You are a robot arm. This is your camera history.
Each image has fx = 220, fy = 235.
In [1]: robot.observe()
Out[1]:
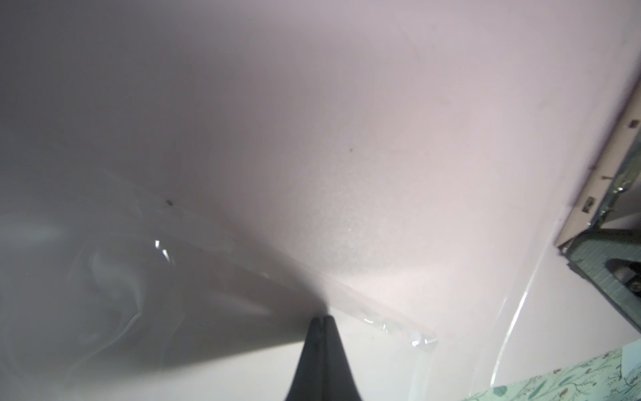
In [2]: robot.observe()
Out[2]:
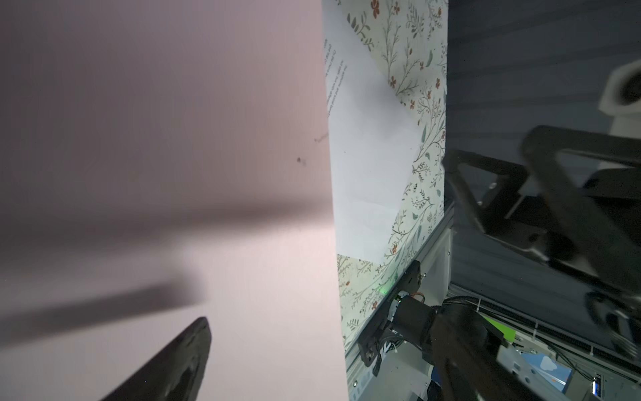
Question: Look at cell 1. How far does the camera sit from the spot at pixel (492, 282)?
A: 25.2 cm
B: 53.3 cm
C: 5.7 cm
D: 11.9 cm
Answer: D

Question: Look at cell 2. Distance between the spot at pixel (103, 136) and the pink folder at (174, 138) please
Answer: 2.0 cm

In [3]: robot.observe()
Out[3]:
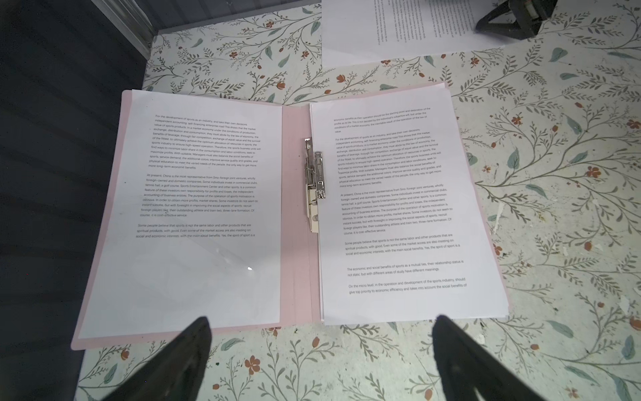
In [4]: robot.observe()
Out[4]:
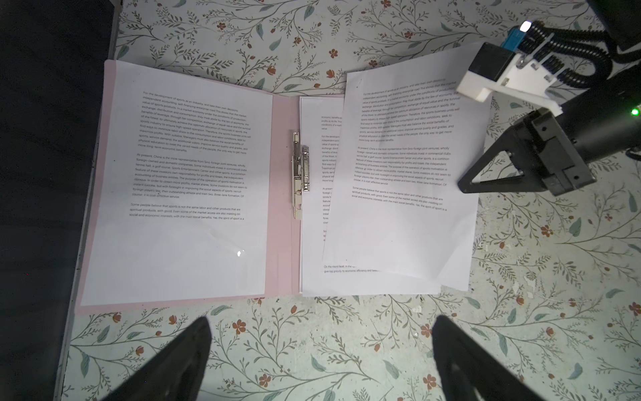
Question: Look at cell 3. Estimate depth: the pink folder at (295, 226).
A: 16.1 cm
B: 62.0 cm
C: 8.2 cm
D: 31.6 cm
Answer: D

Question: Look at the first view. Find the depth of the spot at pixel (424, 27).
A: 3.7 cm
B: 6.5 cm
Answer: B

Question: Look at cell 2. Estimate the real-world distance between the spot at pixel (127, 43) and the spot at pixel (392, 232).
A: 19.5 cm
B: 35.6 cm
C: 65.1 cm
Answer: B

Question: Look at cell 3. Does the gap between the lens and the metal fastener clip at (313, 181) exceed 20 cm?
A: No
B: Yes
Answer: B

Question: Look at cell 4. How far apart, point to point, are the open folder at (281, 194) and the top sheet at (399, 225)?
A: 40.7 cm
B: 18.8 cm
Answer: B

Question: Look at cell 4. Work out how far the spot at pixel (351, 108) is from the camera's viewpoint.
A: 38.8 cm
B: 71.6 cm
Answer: A

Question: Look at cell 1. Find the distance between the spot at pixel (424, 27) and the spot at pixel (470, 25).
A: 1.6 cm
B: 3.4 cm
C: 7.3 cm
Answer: A

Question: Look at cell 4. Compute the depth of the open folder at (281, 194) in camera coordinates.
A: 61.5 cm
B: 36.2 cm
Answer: B

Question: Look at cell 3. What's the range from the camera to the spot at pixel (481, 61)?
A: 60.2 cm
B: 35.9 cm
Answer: B

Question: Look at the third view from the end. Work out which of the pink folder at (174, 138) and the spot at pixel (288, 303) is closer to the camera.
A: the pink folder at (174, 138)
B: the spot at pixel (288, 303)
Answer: A

